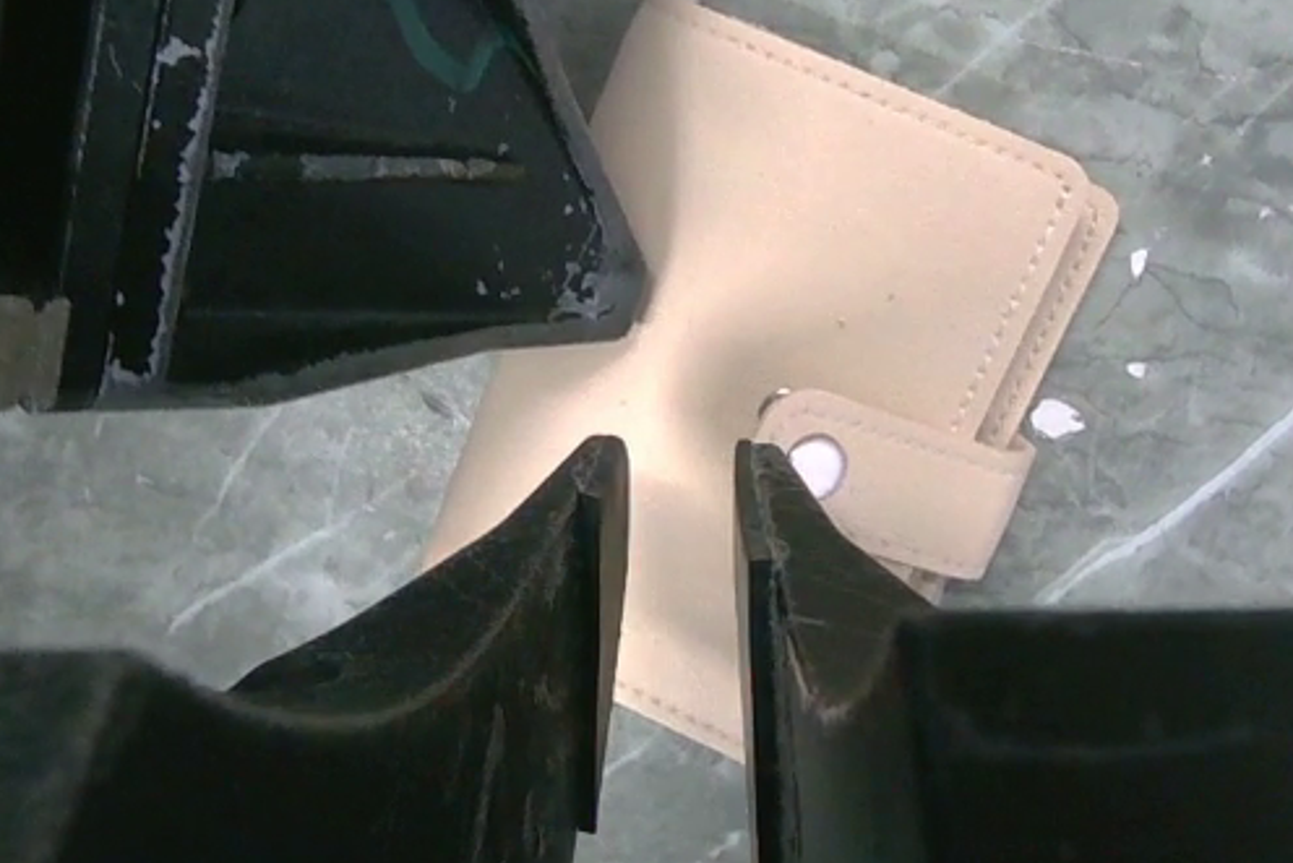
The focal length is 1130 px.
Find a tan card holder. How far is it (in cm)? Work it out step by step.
Position in the image: (869, 235)
Opposite edges: (644, 712), (894, 87)
Size in pixels = √((894 − 644)² + (712 − 87)²) = 673 px
Actual size ≈ 10.3 cm
Depth = focal length × actual size / size in pixels = 1130 × 10.3 / 673 = 17.3 cm
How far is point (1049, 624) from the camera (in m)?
0.04
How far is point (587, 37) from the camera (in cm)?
18.2
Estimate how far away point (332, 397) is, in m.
0.20
